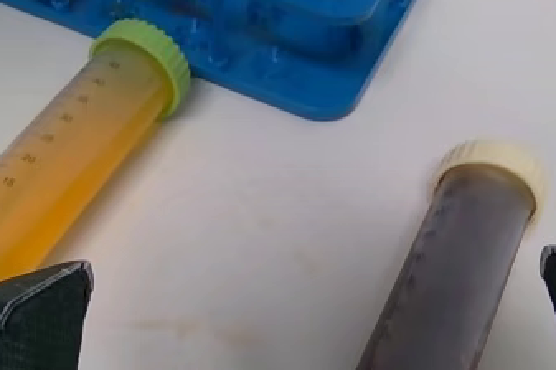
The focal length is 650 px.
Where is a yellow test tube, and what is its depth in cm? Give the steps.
Location: (0, 228)
Opposite edges: (3, 151), (76, 216)
Size in pixels = √((76 - 3)² + (216 - 151)²) = 98 px
Physical size ≈ 2.8 cm
Distance from the camera = focal length · physical size / size in pixels = 650 · 2.8 / 98 = 18.6 cm
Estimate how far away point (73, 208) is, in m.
0.193
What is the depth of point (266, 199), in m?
0.219
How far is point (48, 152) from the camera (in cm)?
19.2
